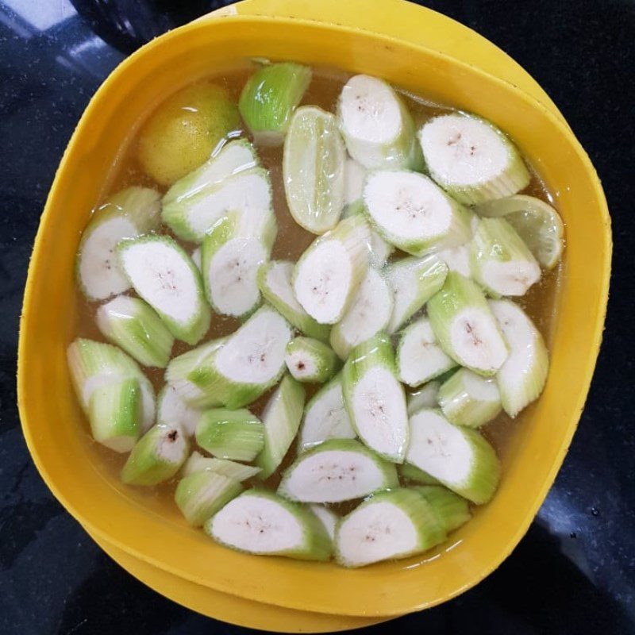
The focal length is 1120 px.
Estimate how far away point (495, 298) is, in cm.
45.4
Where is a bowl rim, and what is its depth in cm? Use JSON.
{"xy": [584, 372], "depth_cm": 42.1}
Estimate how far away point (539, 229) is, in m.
0.456
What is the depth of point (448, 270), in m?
0.449
